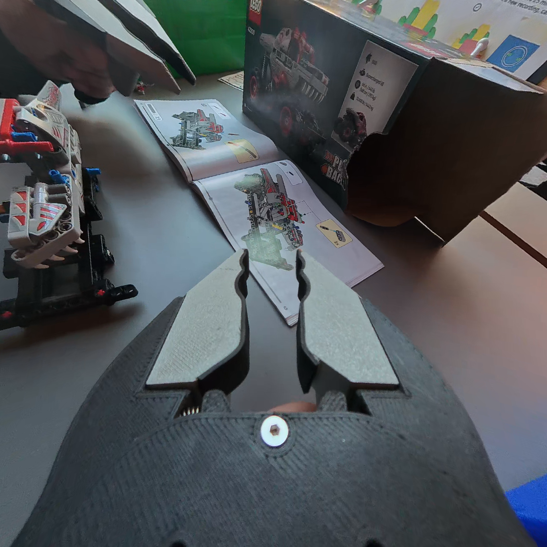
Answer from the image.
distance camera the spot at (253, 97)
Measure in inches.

13.3

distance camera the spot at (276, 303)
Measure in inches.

7.6

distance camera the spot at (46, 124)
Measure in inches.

5.6

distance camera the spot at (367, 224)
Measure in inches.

10.7

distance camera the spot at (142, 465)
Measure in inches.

1.8

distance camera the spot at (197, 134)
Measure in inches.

12.1

